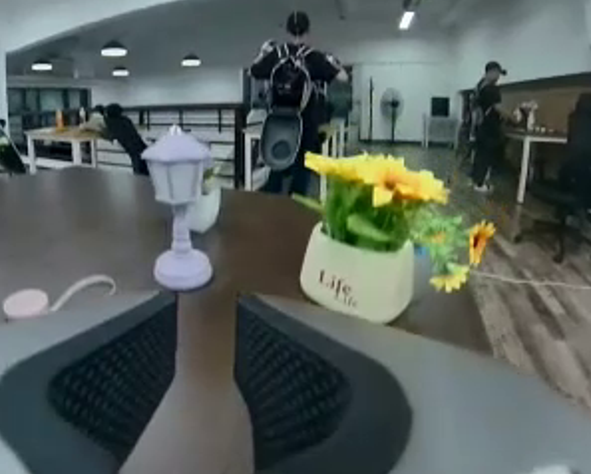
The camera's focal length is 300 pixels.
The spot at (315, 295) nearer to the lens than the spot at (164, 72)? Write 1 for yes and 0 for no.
1
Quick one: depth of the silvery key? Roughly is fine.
This photo doesn't show any silvery key.
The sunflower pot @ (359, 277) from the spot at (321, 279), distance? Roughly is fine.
4 cm
